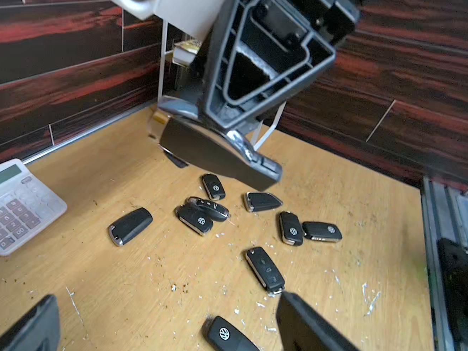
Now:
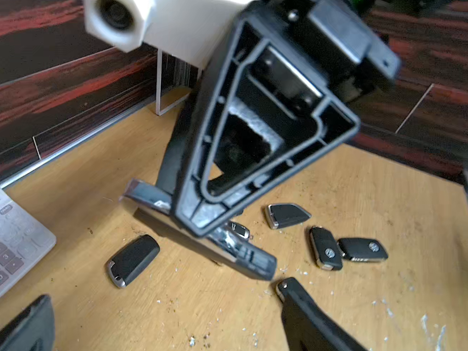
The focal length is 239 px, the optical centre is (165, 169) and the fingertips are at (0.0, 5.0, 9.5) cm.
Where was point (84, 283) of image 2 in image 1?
[89, 241]
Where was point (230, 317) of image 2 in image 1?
[206, 273]
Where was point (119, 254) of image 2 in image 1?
[118, 221]
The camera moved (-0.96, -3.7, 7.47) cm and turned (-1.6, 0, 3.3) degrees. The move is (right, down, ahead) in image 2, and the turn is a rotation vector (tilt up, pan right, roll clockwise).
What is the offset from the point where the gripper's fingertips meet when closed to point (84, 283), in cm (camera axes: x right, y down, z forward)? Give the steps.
Same point in image 1: (89, 241)
Lens distortion: small
Without the rotation = (89, 241) rotated by (1.6, 0, -3.3) degrees = (94, 238)
Shift in y = 238 - 283 = -45 px
Pixels from centre = 238 - 169 = 69 px
Depth = (focal length × move down - pixels from centre × move ahead) / shift = (239 × (-3.7) - 69 × 7.47) / (-45) = (-884.3 - 515.43) / (-45) = -1399.73 / (-45) = 31.1 cm
Right of the camera ≈ -10.6 cm
Down from the camera ≈ 13.9 cm
From the fingertips = (right, down, depth) - fingertips = (-10.6, 13.9, 31.1) - (0.0, 5.0, 9.5) = (-10.6, 8.9, 21.6) cm
Between the fingers? no
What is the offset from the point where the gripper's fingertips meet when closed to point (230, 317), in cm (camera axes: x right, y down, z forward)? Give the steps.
Same point in image 1: (206, 273)
Lens distortion: small
Without the rotation = (206, 273) rotated by (1.6, 0, -3.3) degrees = (211, 263)
Shift in y = 263 - 317 = -54 px
Pixels from centre = 263 - 169 = 94 px
Depth = (focal length × move down - pixels from centre × move ahead) / shift = (239 × (-3.7) - 94 × 7.47) / (-54) = (-884.3 - 702.18) / (-54) = -1586.48 / (-54) = 29.4 cm
Right of the camera ≈ 8.0 cm
Down from the camera ≈ 17.1 cm
From the fingertips = (right, down, depth) - fingertips = (8.0, 17.1, 29.4) - (0.0, 5.0, 9.5) = (8.0, 12.1, 19.9) cm
Between the fingers? no
